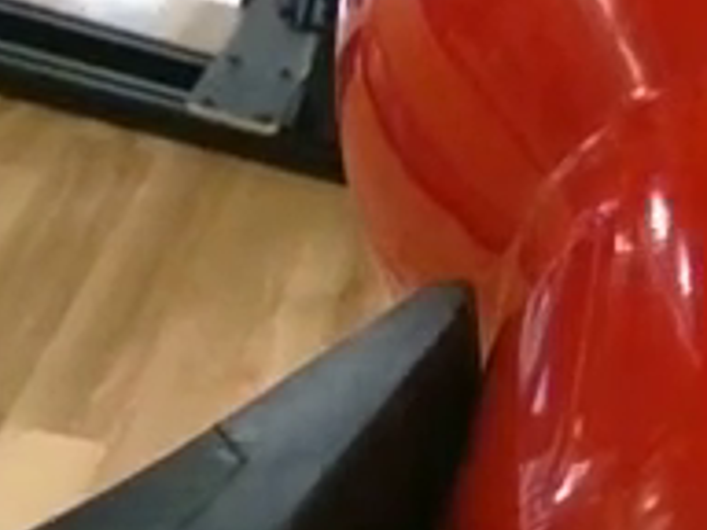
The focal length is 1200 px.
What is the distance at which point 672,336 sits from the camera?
7.6 cm

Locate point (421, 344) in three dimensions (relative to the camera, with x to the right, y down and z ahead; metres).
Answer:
(0.006, 0.006, 0.093)

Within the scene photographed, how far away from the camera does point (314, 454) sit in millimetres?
76

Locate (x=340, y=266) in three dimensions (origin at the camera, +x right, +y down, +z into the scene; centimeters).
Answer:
(-0.4, 0.0, 64.0)

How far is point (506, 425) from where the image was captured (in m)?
0.08

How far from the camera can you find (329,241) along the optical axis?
0.66m

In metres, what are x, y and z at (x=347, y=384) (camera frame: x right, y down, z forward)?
(0.000, 0.008, 0.086)

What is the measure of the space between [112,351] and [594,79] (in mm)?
474

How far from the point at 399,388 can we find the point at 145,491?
19mm

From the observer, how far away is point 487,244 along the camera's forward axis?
4.49 inches

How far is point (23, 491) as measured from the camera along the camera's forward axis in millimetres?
494

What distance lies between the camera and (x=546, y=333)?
85mm

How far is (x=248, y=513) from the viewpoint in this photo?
0.229 feet

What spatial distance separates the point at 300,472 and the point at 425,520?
21 mm

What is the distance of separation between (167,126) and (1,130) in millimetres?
81

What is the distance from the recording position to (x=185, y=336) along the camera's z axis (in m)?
0.58
